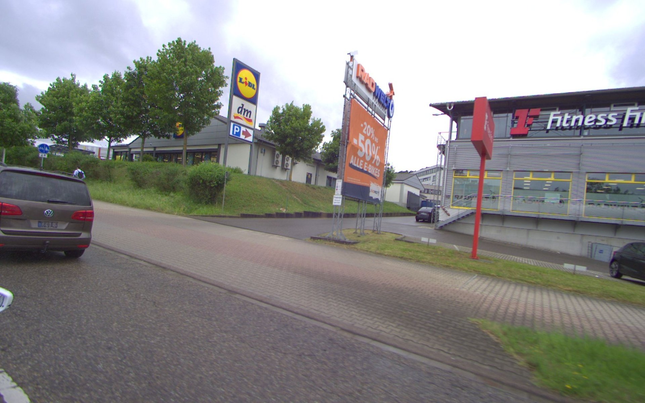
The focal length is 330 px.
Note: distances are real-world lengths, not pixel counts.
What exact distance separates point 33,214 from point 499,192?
25.9 meters

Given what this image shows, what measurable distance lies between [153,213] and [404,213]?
30.5 metres

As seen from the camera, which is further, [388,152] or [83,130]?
[83,130]

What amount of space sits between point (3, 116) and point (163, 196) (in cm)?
850

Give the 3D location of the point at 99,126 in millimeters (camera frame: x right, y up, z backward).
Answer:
(-23929, 8678, -35378)

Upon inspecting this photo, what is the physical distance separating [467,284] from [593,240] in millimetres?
19131

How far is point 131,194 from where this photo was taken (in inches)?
950

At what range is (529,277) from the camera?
9.59 m

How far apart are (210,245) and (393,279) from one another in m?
5.39

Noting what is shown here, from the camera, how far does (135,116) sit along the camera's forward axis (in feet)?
101

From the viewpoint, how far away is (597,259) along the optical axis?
21.1m

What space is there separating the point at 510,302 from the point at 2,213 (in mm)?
8997

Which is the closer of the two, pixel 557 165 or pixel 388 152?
pixel 388 152

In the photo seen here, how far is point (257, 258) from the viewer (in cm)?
860

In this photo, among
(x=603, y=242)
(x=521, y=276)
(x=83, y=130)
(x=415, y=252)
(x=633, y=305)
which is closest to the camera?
(x=633, y=305)

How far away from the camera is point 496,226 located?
2417 centimetres

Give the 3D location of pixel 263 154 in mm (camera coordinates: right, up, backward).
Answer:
(-5452, 4828, -29815)

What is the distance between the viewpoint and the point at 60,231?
539 cm

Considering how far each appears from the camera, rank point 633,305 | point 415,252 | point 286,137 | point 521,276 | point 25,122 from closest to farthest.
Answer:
point 633,305 → point 521,276 → point 415,252 → point 25,122 → point 286,137

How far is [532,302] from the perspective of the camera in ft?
23.2

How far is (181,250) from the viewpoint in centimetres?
868

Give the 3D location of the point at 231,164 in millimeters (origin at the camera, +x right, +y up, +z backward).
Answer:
(-9483, 4549, -34013)

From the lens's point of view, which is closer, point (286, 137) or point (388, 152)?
point (388, 152)
